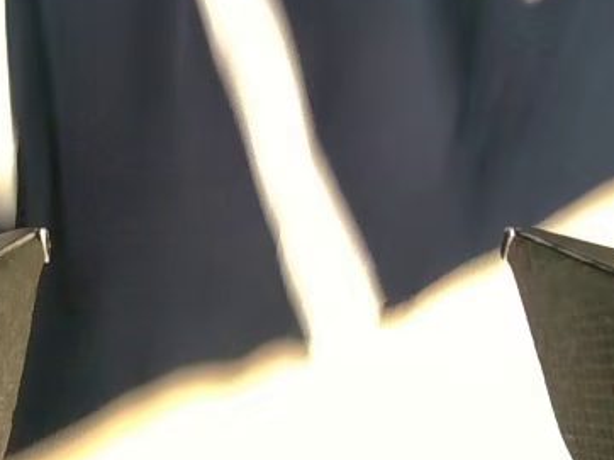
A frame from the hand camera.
closer to viewer point [599, 396] vs point [402, 365] ... point [599, 396]
sensor-to-point [465, 162] distance ... 21.9 cm
point [306, 338] depth ... 20.9 cm
point [26, 141] distance from viewpoint ... 17.4 cm
lens-to-point [270, 364] distance ... 20.6 cm
point [530, 277] depth ... 10.3 cm
